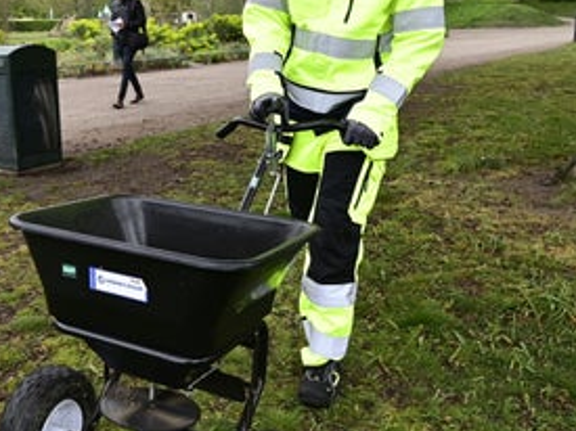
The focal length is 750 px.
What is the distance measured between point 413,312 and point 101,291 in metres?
2.25

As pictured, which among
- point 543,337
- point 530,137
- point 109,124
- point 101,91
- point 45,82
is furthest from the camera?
point 101,91

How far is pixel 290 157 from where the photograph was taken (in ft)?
10.1

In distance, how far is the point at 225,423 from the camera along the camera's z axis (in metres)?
2.92

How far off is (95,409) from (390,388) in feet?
4.51

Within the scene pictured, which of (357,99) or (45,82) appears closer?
(357,99)

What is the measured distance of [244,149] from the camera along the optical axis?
763 cm

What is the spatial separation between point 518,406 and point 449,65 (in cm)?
1403

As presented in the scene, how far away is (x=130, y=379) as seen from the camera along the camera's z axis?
10.6 ft

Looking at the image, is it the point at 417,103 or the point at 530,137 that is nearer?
the point at 530,137

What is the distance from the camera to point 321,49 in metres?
2.82

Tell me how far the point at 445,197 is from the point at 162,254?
4.31m

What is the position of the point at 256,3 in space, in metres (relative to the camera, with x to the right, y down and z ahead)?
(-0.13, -0.82, 2.91)

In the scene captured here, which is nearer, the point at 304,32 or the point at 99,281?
the point at 99,281

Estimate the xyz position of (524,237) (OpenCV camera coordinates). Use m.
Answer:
(1.42, 0.13, 4.93)

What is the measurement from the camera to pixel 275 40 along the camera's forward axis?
2.91 metres

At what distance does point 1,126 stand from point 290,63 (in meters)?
4.23

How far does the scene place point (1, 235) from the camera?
16.0ft

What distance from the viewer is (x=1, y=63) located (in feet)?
20.2

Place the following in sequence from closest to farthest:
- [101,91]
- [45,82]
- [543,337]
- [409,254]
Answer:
[543,337], [409,254], [45,82], [101,91]

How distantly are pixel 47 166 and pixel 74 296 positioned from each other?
4969 mm

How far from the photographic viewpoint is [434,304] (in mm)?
3987

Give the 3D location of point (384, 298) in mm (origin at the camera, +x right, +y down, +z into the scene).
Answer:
(485, 437, 4100)
